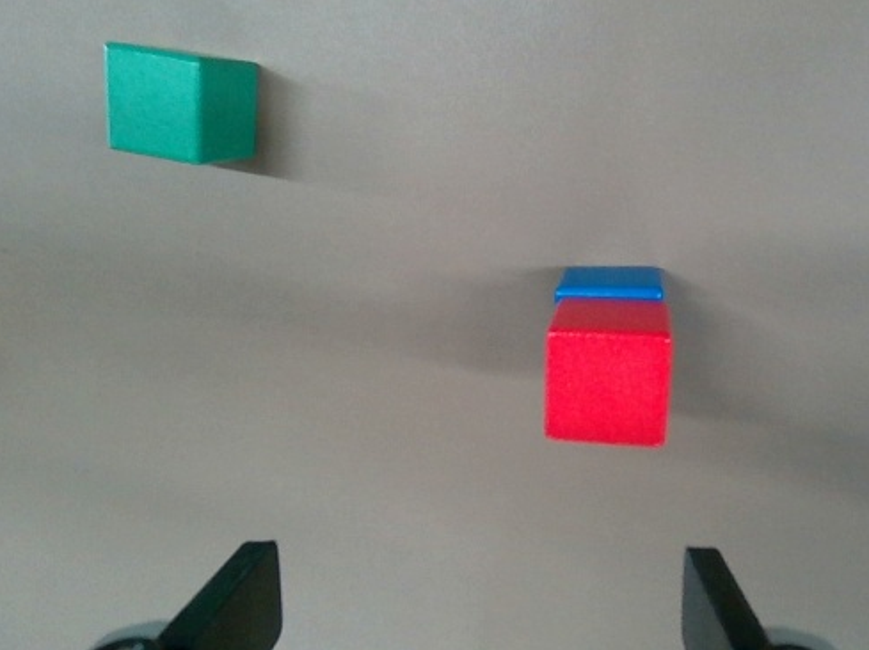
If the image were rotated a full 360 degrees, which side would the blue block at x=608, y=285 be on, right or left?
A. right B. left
A

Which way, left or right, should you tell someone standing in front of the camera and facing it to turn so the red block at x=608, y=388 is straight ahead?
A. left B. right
A

